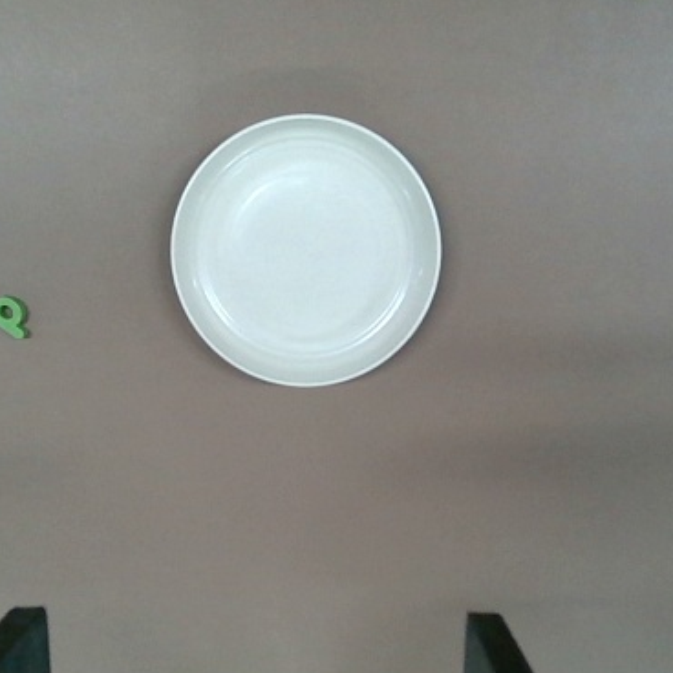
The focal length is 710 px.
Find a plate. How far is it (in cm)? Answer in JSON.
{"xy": [308, 225], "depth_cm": 53.2}
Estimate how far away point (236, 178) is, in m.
0.519
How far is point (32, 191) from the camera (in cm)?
52.8
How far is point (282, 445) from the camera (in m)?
0.583
